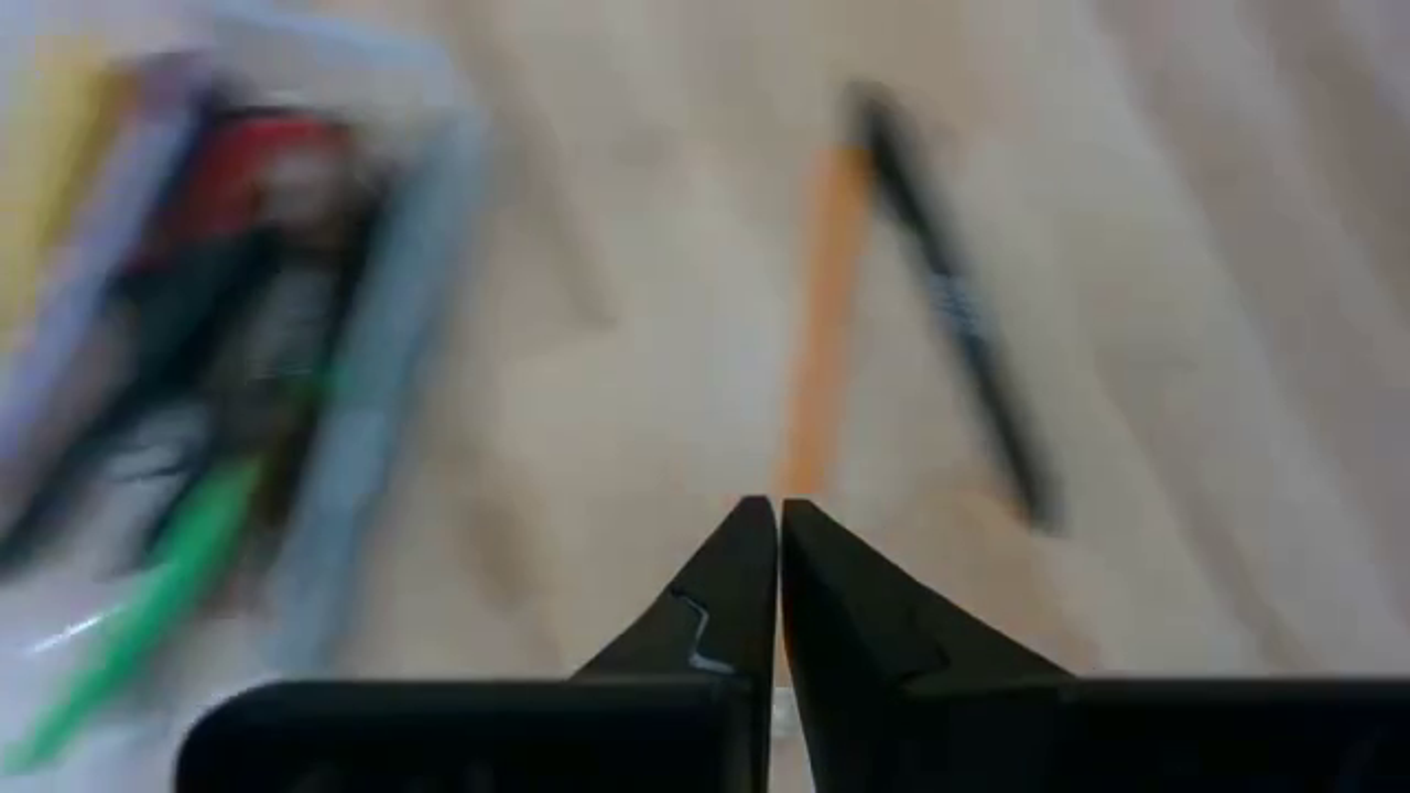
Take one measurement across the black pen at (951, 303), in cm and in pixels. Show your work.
Real span ≈ 14.4 cm
Endpoints: (862, 86), (1041, 522)
Span in pixels = √((1041 - 862)² + (522 - 86)²) = 471 px
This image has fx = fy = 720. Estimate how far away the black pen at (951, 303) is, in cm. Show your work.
Depth = focal length × real span / span in pixels = 720 × 14.4 / 471 = 22.0 cm
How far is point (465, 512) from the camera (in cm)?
20.9
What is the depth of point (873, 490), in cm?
21.1
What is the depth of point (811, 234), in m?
0.22
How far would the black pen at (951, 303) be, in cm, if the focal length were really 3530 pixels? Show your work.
Depth = focal length × real span / span in pixels = 3530 × 14.4 / 471 = 107.9 cm
